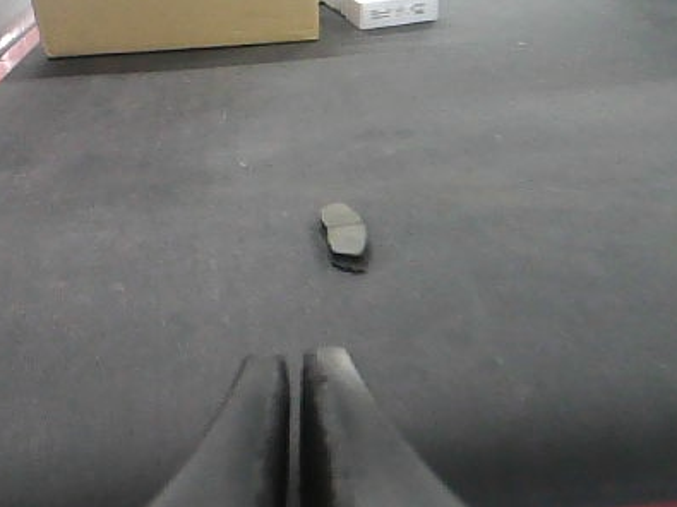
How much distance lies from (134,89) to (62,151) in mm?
250

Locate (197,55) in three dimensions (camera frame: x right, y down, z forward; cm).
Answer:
(-22.4, -31.6, 132.8)

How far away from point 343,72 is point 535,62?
0.265 metres

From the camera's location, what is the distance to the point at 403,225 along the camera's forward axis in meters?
0.737

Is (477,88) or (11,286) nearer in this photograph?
(11,286)

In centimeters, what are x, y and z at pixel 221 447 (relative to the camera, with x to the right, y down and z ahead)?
(-1.3, 2.2, 9.7)

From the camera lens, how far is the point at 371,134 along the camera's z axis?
946 mm

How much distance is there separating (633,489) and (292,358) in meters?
0.220

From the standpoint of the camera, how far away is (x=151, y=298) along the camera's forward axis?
25.38 inches

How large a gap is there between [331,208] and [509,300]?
193 mm

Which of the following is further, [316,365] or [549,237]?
[549,237]

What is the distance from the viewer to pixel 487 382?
21.39 inches

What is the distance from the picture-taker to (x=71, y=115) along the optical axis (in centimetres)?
107.4

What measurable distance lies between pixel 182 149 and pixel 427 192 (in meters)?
0.298

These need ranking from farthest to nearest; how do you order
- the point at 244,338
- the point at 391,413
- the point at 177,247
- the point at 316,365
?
the point at 177,247, the point at 244,338, the point at 391,413, the point at 316,365

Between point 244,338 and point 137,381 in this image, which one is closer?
point 137,381

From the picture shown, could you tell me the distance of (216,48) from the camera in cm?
135.7

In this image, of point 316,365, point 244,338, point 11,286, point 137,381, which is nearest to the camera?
point 316,365

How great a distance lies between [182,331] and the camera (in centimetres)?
60.4

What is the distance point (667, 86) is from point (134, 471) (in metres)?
0.815

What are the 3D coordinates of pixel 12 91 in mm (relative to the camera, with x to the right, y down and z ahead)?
(-470, -234, 1195)

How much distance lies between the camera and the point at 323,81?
3.766ft

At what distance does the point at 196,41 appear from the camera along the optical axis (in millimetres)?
1354
